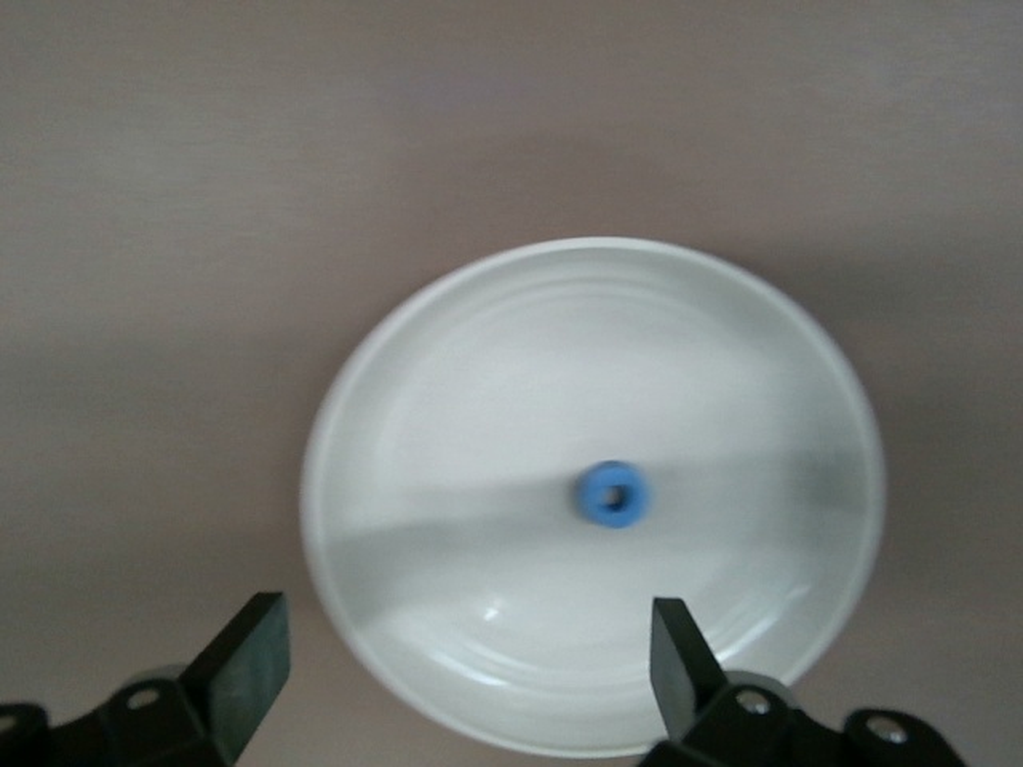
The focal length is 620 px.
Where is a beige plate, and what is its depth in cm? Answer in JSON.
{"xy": [480, 400], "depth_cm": 22.4}
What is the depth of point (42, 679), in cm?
26.6
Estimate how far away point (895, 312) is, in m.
0.219
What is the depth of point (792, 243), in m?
0.214
